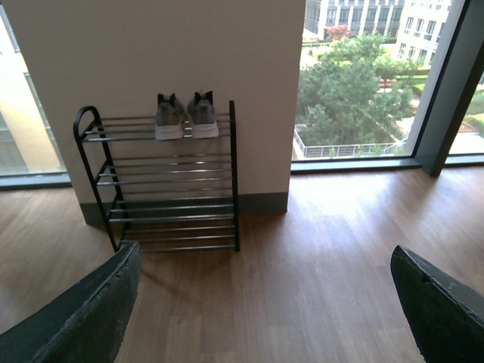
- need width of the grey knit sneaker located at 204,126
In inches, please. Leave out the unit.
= 3.0
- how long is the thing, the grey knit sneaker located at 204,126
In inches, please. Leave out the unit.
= 5.4
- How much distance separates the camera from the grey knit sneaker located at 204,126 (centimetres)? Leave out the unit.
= 93.6
